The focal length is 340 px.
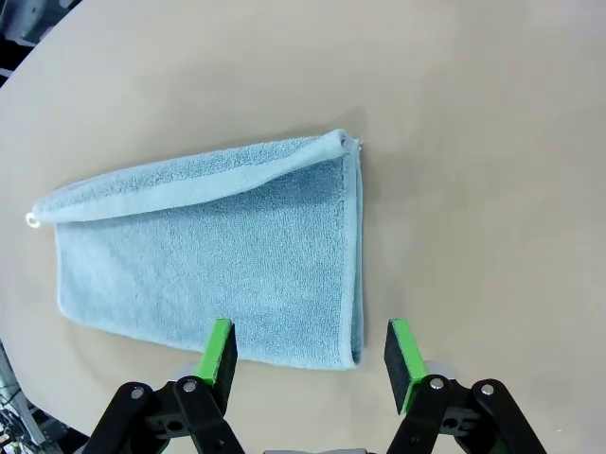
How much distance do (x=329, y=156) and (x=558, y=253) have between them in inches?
6.03

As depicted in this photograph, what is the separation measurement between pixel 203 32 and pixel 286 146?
0.396ft

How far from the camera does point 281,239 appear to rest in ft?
0.758

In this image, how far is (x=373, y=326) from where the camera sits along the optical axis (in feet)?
0.731

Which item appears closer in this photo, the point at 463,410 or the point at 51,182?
the point at 463,410

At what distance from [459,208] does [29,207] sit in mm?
487

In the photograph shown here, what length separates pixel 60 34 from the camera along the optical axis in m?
0.282

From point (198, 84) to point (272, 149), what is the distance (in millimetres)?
88

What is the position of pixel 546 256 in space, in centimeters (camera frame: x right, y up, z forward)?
(14.9, -1.4, 17.5)

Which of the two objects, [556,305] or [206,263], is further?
[206,263]

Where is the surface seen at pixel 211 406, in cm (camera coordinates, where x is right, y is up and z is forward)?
(-2.6, -4.9, 8.7)

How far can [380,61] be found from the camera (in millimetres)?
187

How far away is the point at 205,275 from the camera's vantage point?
259mm

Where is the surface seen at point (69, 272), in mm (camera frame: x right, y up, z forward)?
(-268, -45, 326)

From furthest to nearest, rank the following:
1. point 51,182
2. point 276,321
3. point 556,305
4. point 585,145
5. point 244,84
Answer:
point 51,182 → point 276,321 → point 244,84 → point 556,305 → point 585,145

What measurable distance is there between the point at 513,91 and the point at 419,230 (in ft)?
0.342

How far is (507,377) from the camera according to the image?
7.72 inches

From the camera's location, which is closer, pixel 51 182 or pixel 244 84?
pixel 244 84

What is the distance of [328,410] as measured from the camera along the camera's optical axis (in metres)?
0.250

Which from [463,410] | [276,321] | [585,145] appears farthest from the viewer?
[276,321]

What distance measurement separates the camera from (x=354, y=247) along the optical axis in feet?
0.690

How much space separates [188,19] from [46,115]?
23.3cm

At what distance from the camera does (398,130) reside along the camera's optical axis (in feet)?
0.633
